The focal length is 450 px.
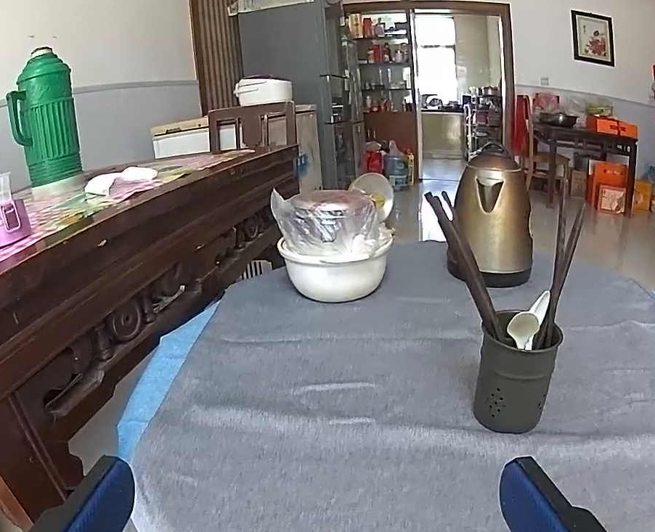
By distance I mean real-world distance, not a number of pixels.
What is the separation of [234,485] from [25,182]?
1.469 meters

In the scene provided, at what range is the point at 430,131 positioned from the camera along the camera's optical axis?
474.1 centimetres

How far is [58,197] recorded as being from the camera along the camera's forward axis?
2.433 ft

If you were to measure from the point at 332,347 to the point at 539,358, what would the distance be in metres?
0.276

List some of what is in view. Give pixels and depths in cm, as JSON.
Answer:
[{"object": "dark chopsticks", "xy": [468, 265], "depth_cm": 38.4}, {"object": "bronze metal kettle", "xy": [493, 221], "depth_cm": 68.2}, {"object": "worktop", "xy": [351, 490], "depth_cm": 34.1}, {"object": "white bowl", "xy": [335, 272], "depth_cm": 65.2}]

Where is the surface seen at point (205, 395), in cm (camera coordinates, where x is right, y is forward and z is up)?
(-13.8, 47.7, -14.4)

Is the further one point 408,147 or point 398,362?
point 408,147

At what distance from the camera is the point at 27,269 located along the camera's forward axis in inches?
14.84

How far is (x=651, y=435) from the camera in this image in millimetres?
349

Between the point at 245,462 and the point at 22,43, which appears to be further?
the point at 22,43

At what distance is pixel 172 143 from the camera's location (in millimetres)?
1854

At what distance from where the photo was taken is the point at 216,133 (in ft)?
5.861

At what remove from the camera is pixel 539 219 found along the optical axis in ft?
10.538

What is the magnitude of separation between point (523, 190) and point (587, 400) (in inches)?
14.92

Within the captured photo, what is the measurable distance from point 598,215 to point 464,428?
379.0 centimetres

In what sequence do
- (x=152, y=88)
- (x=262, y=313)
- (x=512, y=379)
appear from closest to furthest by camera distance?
(x=512, y=379), (x=262, y=313), (x=152, y=88)

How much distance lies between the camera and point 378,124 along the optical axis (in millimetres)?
4525

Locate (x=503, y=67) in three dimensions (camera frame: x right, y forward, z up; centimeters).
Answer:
(177.5, 399.5, 207.3)
